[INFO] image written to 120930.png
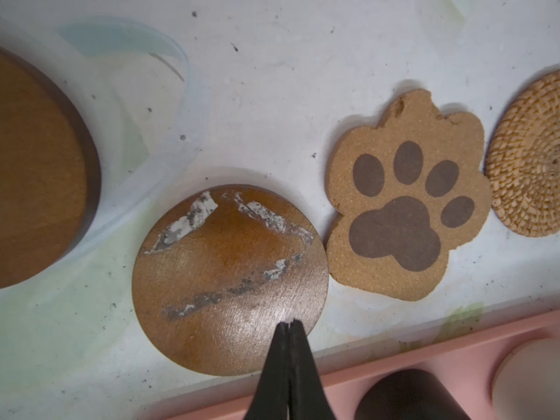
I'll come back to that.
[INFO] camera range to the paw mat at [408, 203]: 0.145m
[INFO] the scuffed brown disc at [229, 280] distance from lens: 0.135m
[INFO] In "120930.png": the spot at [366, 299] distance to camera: 0.165m
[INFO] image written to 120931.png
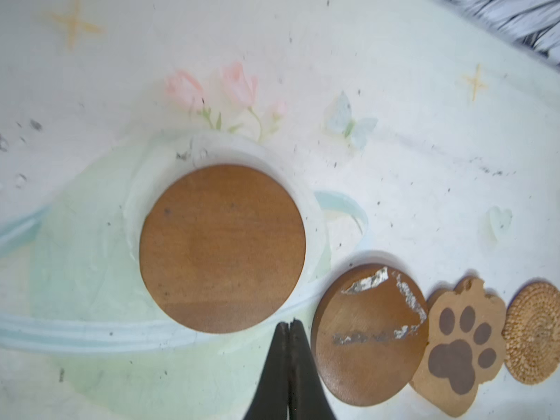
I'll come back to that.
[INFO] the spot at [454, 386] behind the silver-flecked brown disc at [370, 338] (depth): 0.032m
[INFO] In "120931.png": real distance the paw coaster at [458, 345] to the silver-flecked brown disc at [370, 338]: 0.106m
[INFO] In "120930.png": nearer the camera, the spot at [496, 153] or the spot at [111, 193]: the spot at [111, 193]
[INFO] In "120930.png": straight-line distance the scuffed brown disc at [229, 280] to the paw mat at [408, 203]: 0.117m
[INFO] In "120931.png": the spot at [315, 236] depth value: 0.190m
